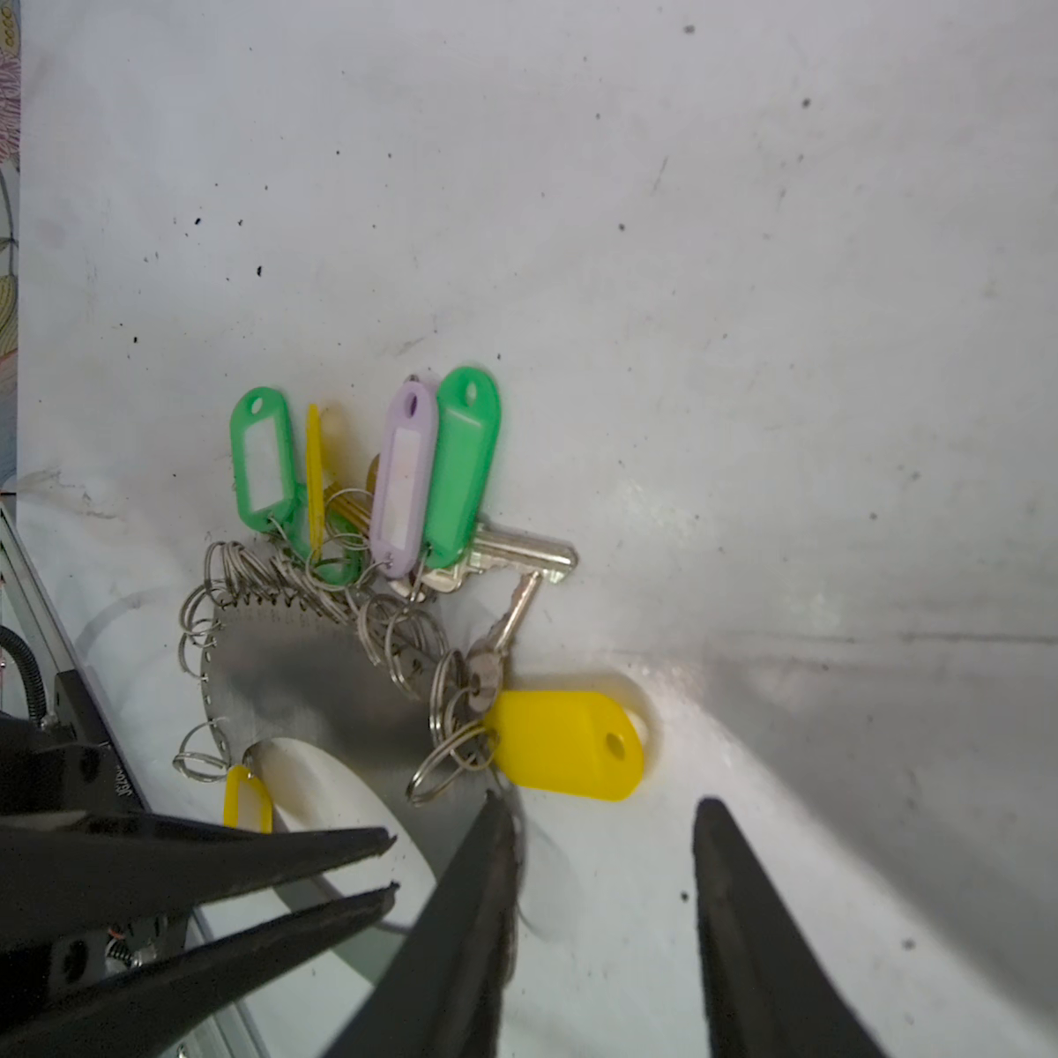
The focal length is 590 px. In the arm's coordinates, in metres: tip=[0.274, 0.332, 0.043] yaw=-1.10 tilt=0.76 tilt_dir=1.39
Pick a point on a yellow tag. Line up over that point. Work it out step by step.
Yellow tag: at (566, 741)
Spot straight below the gripper: (683, 762)
Error right in the picture ≈ -0.026 m
Error up in the picture ≈ 0.000 m
Picture right, in the arm's axes = (cos(yaw), sin(yaw)) = (cos(-1.10), sin(-1.10)) = (0.454, -0.891)
Picture up, in the arm's axes = (-sin(yaw), cos(yaw)) = (0.891, 0.454)
Move = error right × picture right + error up × picture up = -0.026 × (0.454, -0.891) + 0.000 × (0.891, 0.454) = (-0.012, 0.023) m
Target = tip + move = (0.274, 0.332) + (-0.012, 0.023) = (0.262, 0.355) m
Length of the move = √((-0.012)² + 0.023²) = 0.026 m
Already lined up (within 0.02 m)? 0.026 ≥ 0.02, so no
